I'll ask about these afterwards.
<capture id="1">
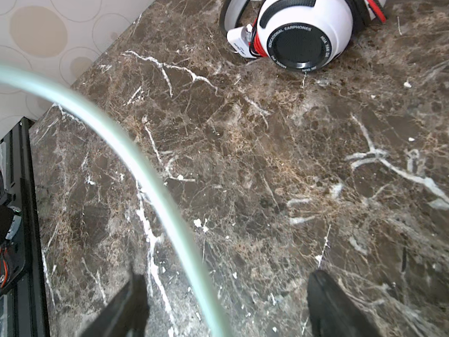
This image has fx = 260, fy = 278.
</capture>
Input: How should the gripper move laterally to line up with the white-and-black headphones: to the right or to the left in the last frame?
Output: right
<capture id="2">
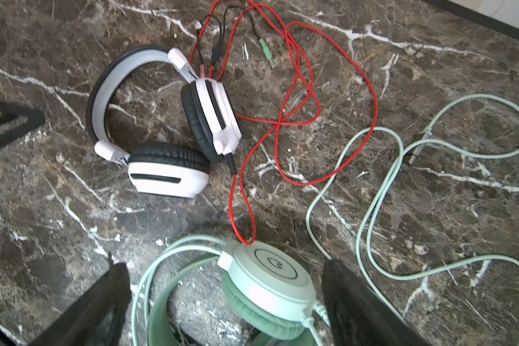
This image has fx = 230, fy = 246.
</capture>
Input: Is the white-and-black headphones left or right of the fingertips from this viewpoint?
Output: left
